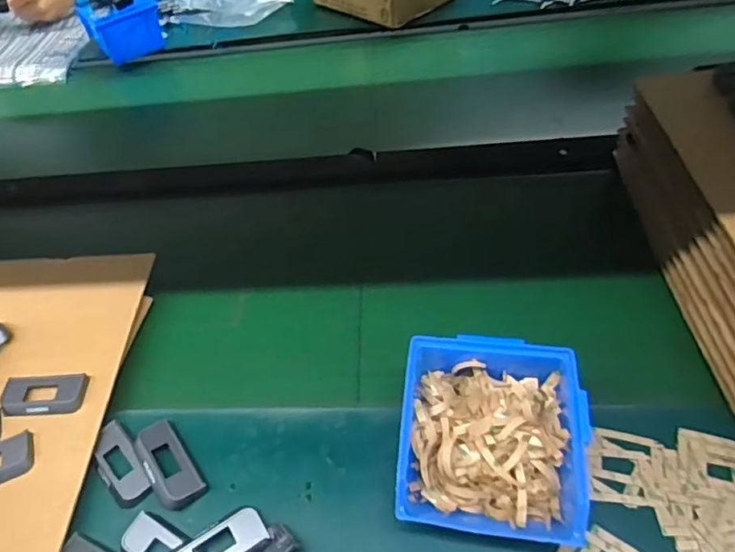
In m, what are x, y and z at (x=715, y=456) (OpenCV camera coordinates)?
(0.252, 0.132, 0.433)

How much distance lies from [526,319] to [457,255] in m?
0.156

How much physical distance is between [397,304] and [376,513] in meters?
0.208

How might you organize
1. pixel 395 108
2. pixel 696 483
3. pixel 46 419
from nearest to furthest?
1. pixel 696 483
2. pixel 46 419
3. pixel 395 108

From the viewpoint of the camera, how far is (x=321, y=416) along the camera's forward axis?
1.588 feet

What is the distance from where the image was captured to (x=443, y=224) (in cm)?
69.5

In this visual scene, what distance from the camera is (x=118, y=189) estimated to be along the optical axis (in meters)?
0.772

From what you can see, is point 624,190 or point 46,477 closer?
point 46,477

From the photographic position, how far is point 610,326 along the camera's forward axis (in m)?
0.504

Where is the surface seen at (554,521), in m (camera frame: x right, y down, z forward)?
(0.127, 0.168, 0.397)

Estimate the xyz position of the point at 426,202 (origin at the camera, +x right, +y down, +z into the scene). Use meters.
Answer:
(0.072, -0.091, 0.705)

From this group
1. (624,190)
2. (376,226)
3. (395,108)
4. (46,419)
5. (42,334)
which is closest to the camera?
(46,419)

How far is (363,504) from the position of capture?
428mm

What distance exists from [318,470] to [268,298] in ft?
0.671

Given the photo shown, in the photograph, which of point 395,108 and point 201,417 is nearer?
point 201,417

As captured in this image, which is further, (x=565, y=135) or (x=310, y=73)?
(x=310, y=73)

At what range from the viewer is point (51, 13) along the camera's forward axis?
98.5cm

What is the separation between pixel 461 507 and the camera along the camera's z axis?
405mm

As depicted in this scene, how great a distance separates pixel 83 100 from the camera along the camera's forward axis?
911mm

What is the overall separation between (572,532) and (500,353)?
5.16 inches

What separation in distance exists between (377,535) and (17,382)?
34.6cm

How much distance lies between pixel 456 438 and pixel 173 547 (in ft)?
0.741

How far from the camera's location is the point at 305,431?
472mm
